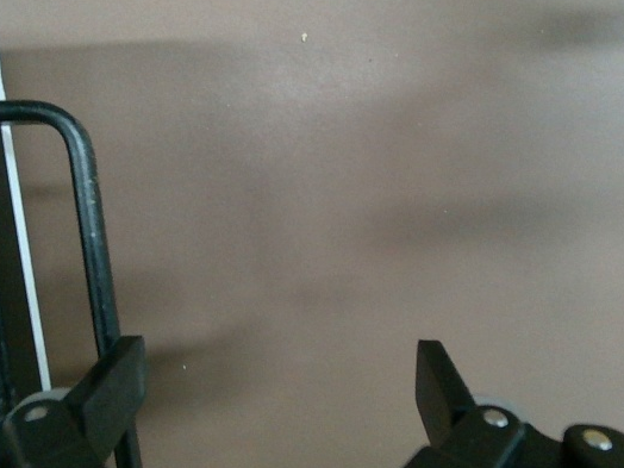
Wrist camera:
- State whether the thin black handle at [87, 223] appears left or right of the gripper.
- For the thin black handle at [87, 223], it's left.
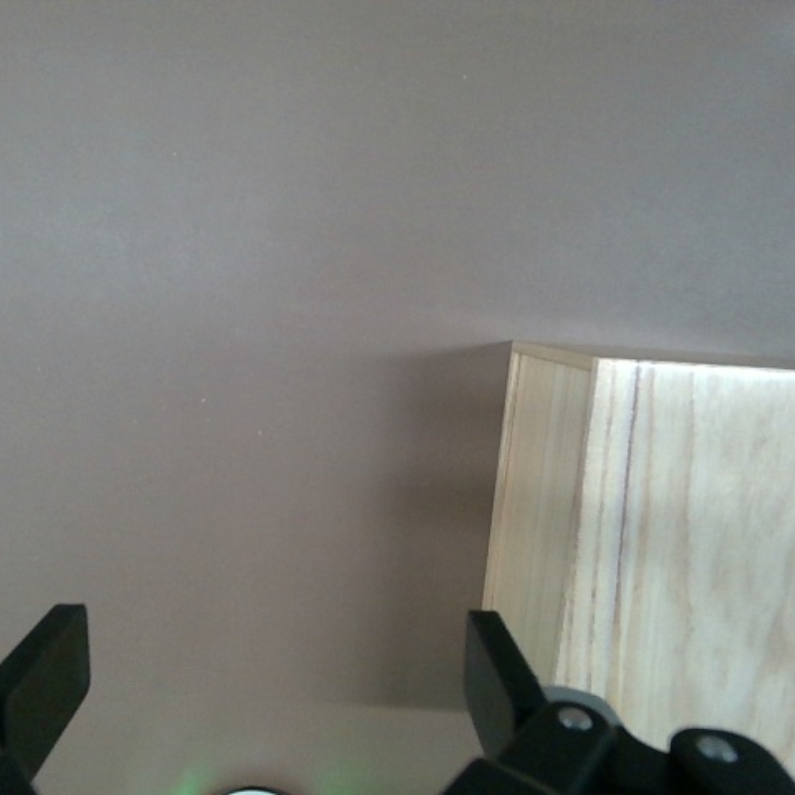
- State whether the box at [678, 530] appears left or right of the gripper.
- For the box at [678, 530], it's right.
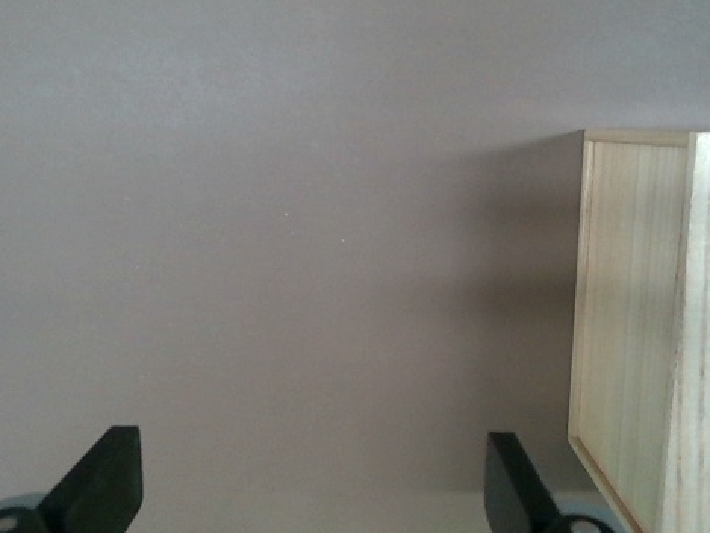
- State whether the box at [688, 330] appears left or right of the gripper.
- For the box at [688, 330], it's right.
